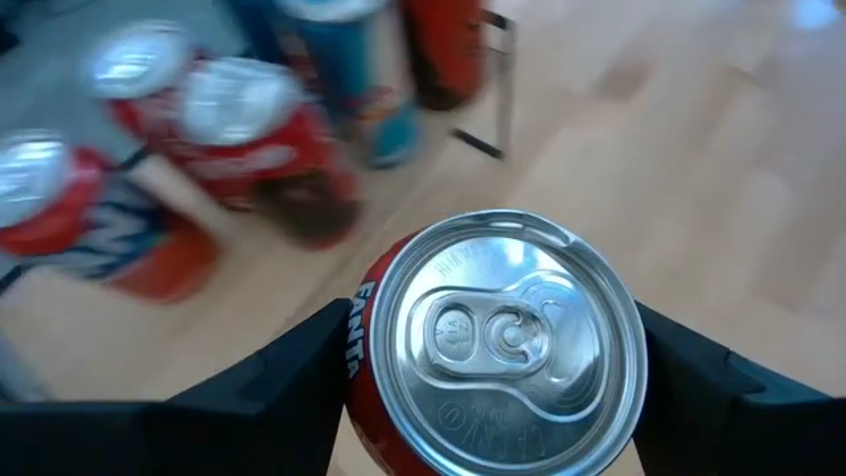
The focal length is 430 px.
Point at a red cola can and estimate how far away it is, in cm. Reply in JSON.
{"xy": [266, 164], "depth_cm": 20.2}
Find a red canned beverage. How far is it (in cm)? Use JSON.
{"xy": [142, 61], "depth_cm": 21.7}
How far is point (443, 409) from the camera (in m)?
0.078
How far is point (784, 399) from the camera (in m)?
0.058
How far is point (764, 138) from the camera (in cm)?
45.5
